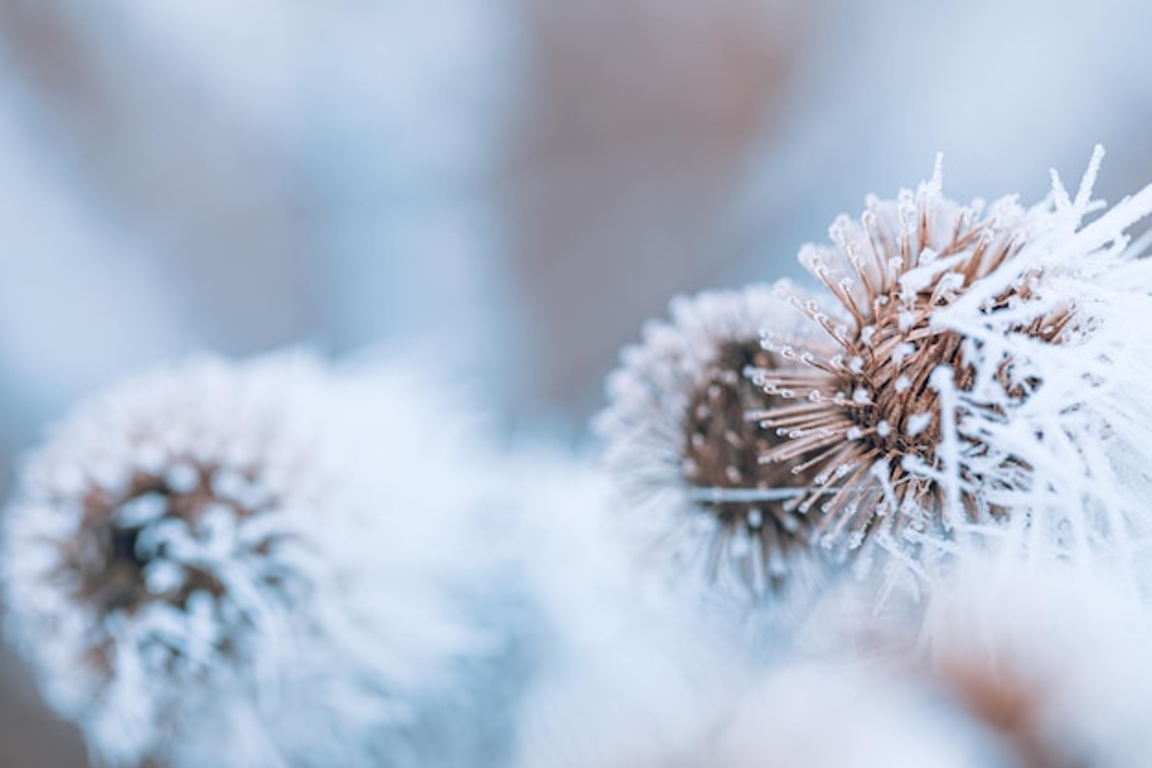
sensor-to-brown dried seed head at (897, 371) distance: 121 mm.
